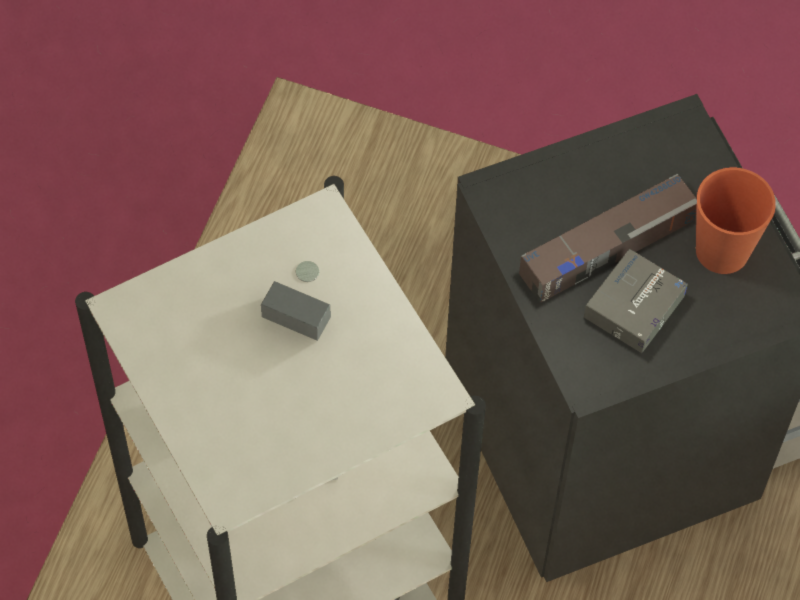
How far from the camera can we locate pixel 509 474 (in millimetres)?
2698

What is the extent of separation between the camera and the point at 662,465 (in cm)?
253.8

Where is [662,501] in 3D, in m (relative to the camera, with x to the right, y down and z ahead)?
(0.310, 0.238, 2.641)

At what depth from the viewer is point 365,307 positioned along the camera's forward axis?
2.203 metres

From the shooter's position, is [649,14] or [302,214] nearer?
[302,214]

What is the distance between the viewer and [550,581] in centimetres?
272.4

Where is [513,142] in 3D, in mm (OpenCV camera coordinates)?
(200, -278, 3946)

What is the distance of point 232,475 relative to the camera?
2115 millimetres

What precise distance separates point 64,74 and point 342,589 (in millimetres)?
1757

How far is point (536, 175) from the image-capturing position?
245.9cm

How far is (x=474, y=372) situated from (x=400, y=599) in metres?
0.289

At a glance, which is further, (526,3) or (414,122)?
(526,3)

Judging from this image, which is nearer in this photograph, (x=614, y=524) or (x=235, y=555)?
(x=235, y=555)

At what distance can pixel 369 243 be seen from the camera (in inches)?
88.12

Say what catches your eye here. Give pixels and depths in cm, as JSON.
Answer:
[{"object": "box", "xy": [608, 238], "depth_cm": 237.6}]

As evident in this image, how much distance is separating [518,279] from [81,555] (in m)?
0.699

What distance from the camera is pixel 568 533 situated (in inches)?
102.57

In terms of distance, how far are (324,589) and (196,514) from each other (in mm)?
241
